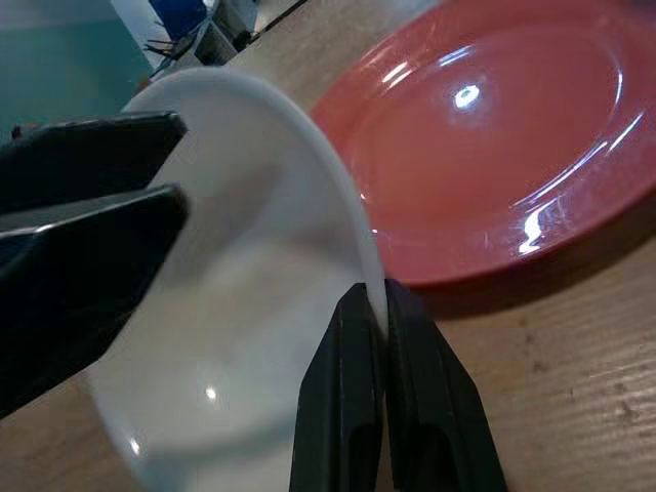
Query: Who's farther from the camera here, the spot at <277, 428> or the spot at <544, 42>?
Result: The spot at <544, 42> is farther.
Query: How far does the spot at <337, 407> lie from the point of view of this shot?
Result: About 69 mm from the camera.
Query: Is the spot at <29, 153> nearer the camera than the spot at <513, 325>, or is it the reverse?
Result: The spot at <29, 153>.
Query: Let me know the depth of the spot at <214, 355>.
Result: Estimated at 150 mm.
Query: What's the depth to the spot at <181, 83>?
Result: 110 mm, roughly.
